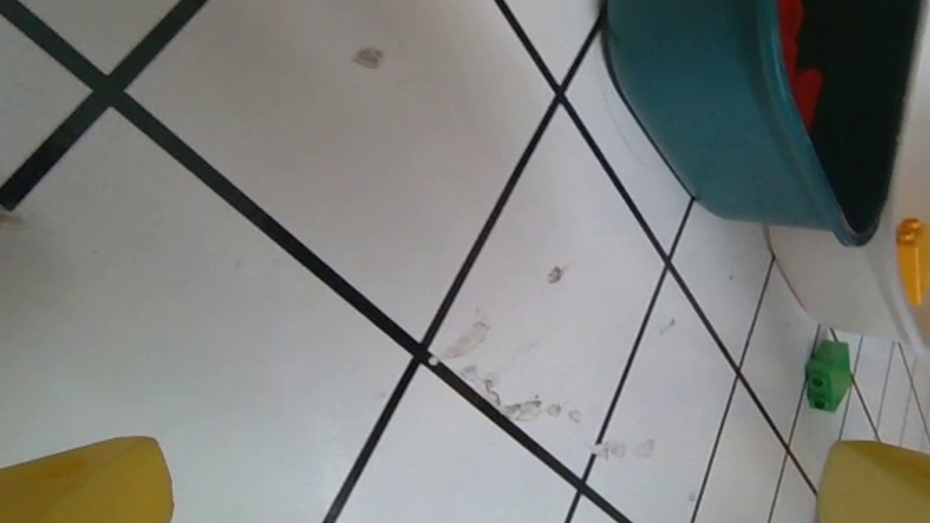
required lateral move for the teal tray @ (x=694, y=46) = Right
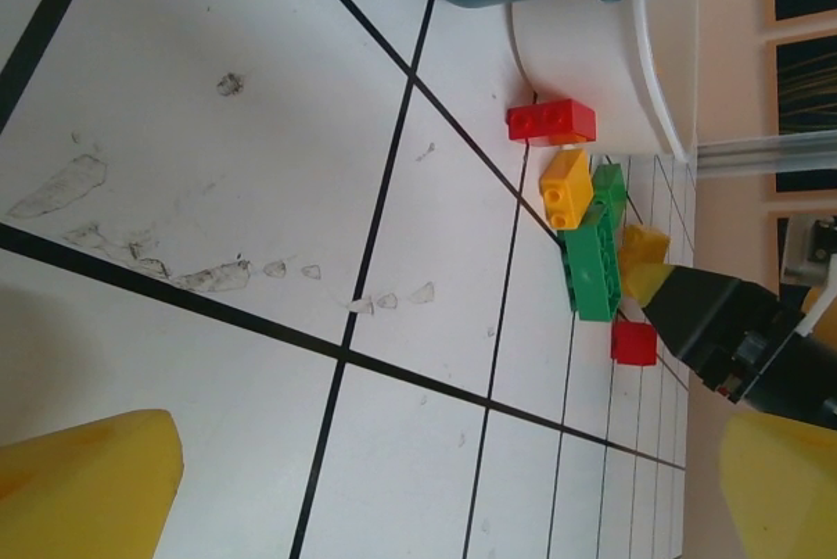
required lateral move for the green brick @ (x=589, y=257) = Right
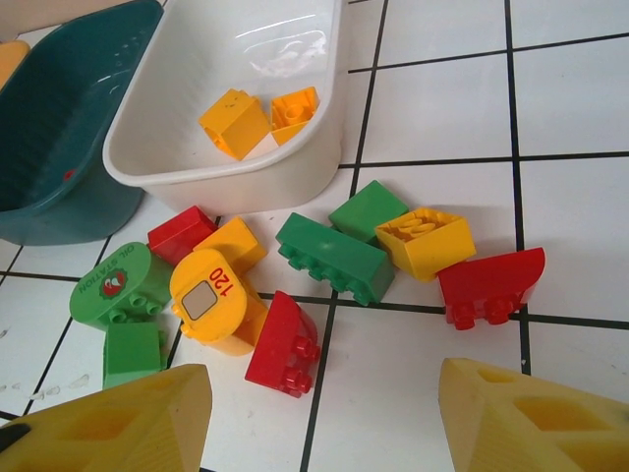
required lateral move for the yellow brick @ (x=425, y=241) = Right
